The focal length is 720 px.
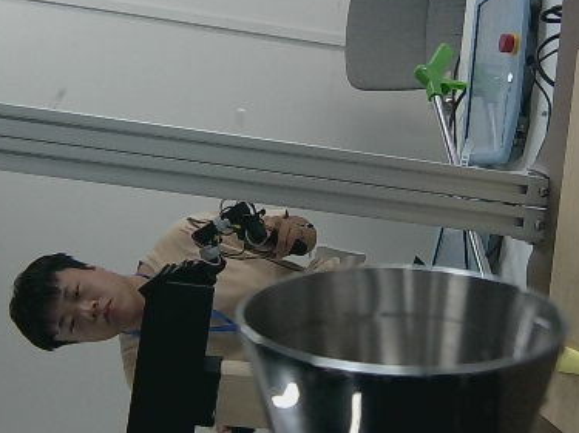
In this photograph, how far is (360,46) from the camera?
2.180 metres

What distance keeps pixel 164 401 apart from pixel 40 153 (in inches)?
29.54

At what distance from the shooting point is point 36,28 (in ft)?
8.442

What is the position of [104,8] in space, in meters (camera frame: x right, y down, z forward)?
(-0.666, -0.751, 2.579)

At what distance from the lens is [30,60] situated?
2.573 metres

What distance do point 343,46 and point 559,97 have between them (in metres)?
2.016

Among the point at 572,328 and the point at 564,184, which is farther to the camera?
the point at 564,184

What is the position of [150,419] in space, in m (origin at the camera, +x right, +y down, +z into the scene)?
(-0.243, 0.357, 1.307)

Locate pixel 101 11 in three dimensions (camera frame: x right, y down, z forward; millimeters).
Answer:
(-679, -742, 2586)

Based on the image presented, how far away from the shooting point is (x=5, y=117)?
0.660m

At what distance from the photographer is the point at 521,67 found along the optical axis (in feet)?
3.316

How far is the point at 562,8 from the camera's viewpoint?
71.2 centimetres

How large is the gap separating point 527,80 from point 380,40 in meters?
1.225

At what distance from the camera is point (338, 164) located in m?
0.679

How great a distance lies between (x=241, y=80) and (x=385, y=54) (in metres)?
0.653

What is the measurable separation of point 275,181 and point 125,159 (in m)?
0.139

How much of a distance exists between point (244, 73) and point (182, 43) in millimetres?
246

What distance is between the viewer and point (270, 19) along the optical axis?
2625 mm

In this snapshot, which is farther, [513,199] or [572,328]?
[513,199]

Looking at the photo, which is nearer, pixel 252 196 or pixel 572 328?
pixel 572 328

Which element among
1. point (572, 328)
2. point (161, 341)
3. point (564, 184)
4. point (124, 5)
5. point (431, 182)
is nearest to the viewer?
point (572, 328)

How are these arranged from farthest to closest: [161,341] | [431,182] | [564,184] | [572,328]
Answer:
[161,341] > [431,182] > [564,184] > [572,328]

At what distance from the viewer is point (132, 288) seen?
171.1 centimetres
